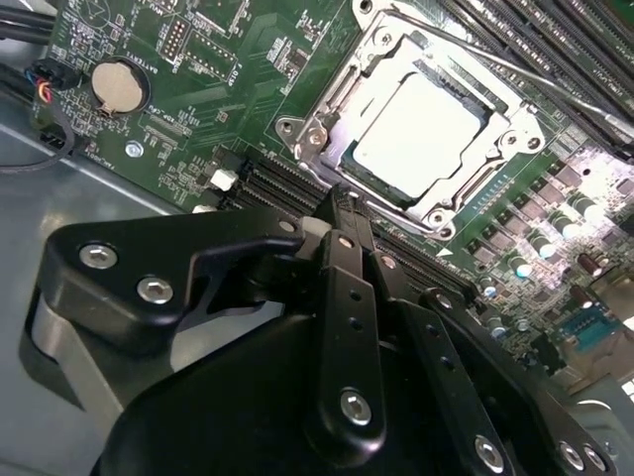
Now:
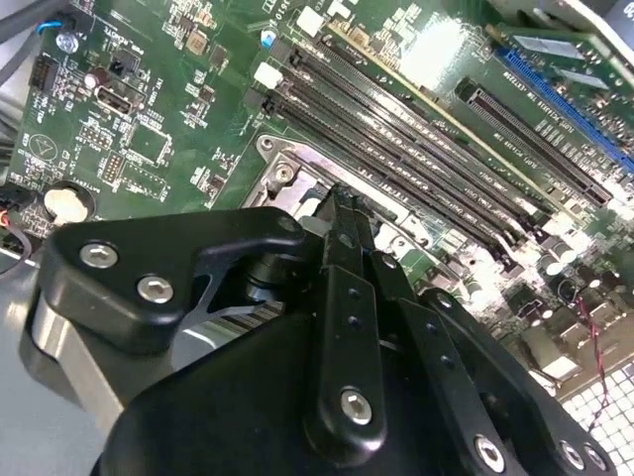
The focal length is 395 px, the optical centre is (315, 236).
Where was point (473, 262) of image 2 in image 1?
[587, 172]
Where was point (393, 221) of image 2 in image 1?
[503, 113]
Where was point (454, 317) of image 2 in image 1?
on the gripper
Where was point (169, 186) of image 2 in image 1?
[241, 65]
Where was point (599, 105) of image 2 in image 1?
out of view
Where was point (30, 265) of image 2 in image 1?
[69, 166]
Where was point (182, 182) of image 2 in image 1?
[257, 59]
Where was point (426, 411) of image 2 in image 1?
on the gripper
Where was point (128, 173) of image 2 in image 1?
[193, 45]
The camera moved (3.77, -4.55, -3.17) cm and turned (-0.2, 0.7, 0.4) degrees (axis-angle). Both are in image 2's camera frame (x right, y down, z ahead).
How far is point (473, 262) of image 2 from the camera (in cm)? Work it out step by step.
In image 1: (587, 172)
Lens distortion: small
With the camera's turn undone = (587, 172) rotated by (0.2, -0.7, -0.4) degrees = (580, 169)
Disparity in x = 580 - 473 = 107 px
Pixels from centre = 580 - 315 = 265 px
Depth = (focal length * move right - pixels from centre * move ahead) / disparity = (395 * 3.77 - 265 * (-3.17)) / 107 = (1489.15 - (-840.05)) / 107 = 2329.2 / 107 = 21.8 cm
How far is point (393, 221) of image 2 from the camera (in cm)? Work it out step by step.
In image 1: (503, 113)
Lens distortion: small
With the camera's turn undone = (503, 113) rotated by (0.2, -0.7, -0.4) degrees = (496, 111)
Disparity in y = 111 - 221 = -110 px
Pixels from centre = 111 - 236 = -125 px
Depth = (focal length * move down - pixels from centre * move ahead) / disparity = (395 * (-4.55) - (-125) * (-3.17)) / (-110) = (-1797.25 - 396.25) / (-110) = -2193.5 / (-110) = 19.9 cm
